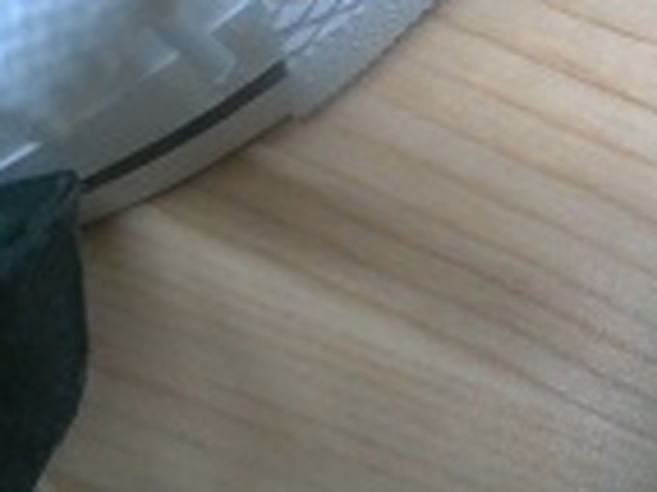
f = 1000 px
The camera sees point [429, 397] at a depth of 10.4 centimetres.
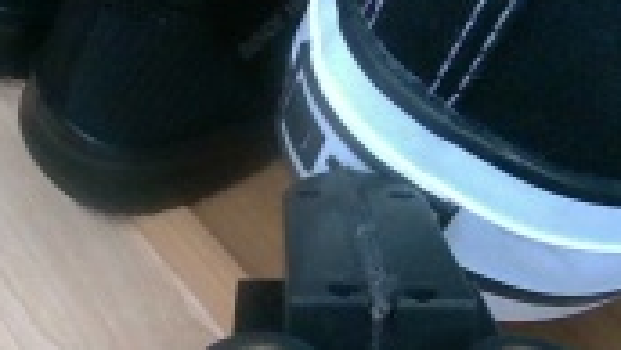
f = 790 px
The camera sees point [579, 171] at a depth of 12.7 centimetres.
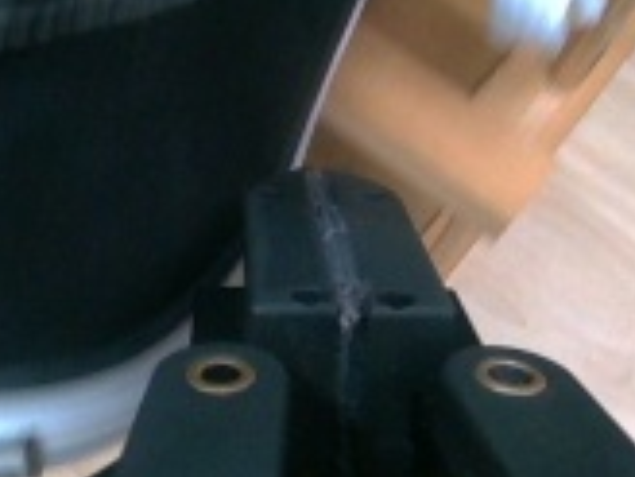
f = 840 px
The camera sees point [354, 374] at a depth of 8.2 centimetres.
